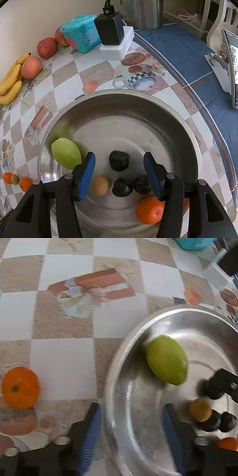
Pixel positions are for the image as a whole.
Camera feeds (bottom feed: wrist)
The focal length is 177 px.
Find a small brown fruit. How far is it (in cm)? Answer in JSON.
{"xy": [199, 410], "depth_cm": 16.7}
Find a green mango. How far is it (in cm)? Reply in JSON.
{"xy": [166, 360], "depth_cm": 16.0}
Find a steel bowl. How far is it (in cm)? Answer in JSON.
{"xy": [127, 366], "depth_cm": 15.9}
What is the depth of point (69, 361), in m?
0.164
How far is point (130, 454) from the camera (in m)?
0.145
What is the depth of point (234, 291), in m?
0.284
